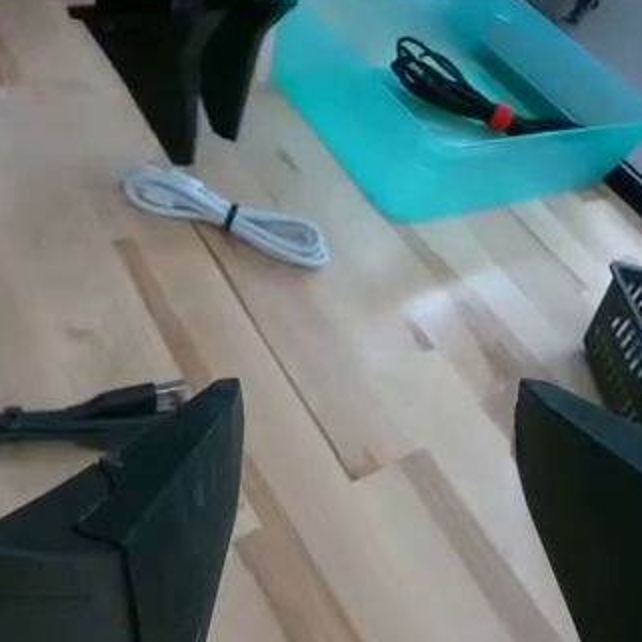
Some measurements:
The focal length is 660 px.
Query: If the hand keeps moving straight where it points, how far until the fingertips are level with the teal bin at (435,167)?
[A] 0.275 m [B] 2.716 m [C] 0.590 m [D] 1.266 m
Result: A
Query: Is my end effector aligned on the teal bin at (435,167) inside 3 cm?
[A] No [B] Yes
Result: A
